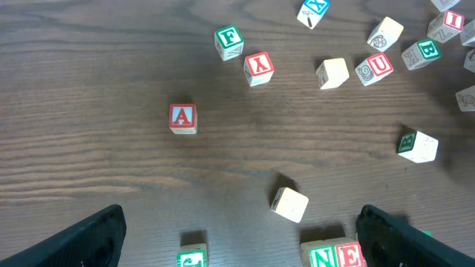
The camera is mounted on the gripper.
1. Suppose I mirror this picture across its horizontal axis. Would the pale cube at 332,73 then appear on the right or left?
Right
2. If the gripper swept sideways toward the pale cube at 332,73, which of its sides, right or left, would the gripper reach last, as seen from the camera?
Right
